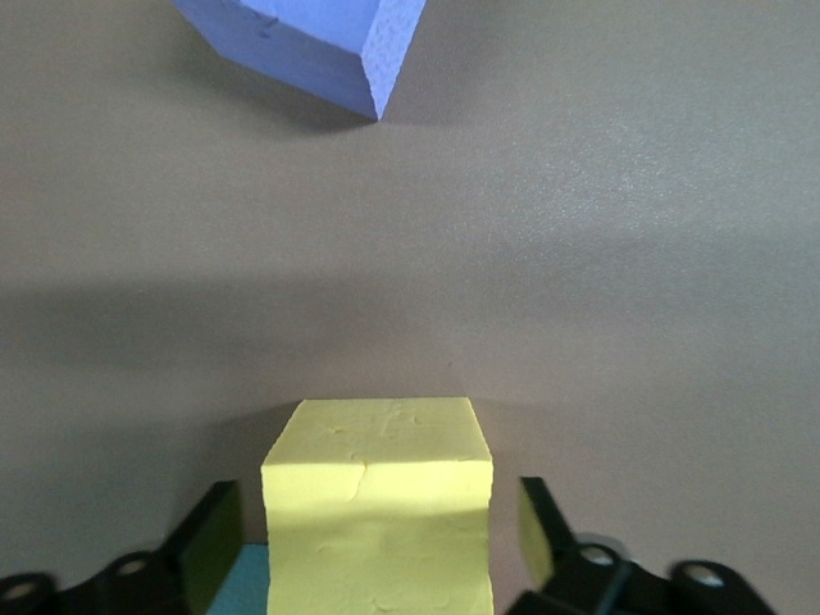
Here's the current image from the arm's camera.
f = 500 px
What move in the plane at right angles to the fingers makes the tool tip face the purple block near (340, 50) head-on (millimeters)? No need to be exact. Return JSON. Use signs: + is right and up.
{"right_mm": -7, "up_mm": 126}
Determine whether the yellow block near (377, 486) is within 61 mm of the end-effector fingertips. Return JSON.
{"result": true}
